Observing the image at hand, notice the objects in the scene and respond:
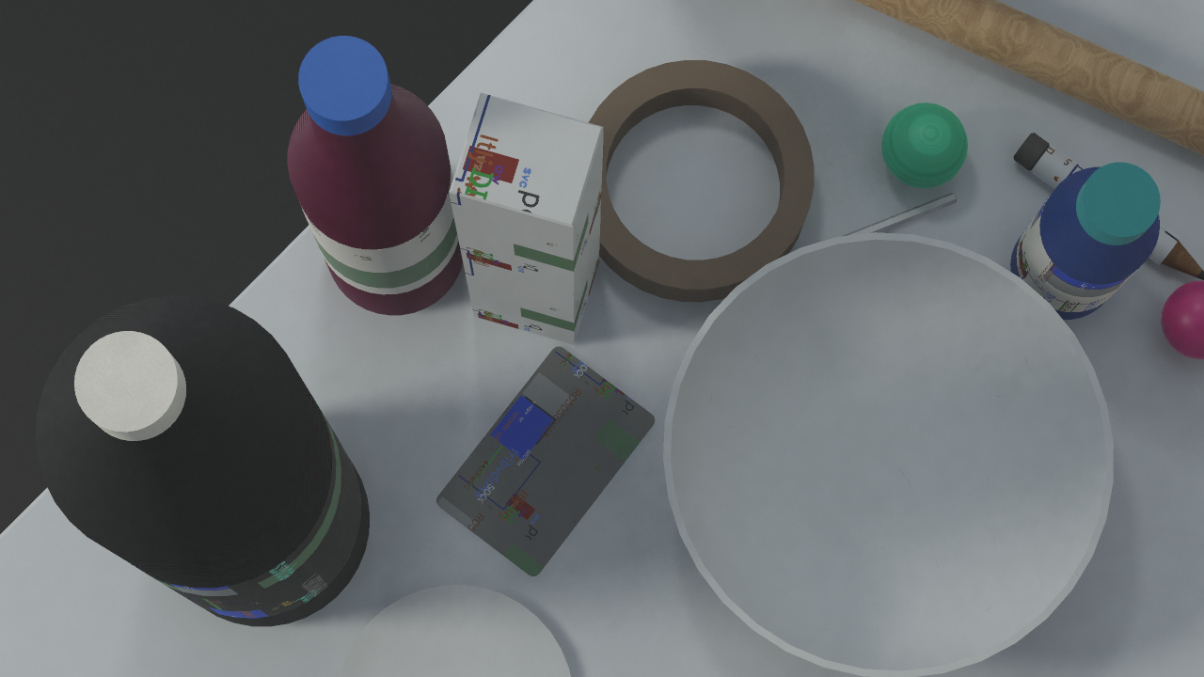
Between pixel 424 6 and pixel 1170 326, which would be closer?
pixel 1170 326

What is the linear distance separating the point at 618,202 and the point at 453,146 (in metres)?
0.076

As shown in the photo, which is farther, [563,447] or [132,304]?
[563,447]

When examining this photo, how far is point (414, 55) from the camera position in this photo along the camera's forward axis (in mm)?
1673

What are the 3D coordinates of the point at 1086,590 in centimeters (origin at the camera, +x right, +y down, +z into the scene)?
(20.4, 10.6, 98.4)

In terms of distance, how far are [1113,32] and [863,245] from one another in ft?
0.549

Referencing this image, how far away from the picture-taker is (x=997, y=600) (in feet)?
3.142

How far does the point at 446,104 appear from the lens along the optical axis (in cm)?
102.6

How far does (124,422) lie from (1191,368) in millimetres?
508

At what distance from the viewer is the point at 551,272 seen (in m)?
0.884

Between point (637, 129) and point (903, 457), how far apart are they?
0.184 meters

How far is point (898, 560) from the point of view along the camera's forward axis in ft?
3.220

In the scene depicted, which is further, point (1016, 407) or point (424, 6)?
point (424, 6)

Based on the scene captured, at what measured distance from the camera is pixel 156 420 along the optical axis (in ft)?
2.231

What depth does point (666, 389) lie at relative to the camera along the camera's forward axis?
1.000m

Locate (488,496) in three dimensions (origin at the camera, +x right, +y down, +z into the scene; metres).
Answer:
(-0.048, 0.067, 0.989)

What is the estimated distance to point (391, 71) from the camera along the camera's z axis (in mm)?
1670
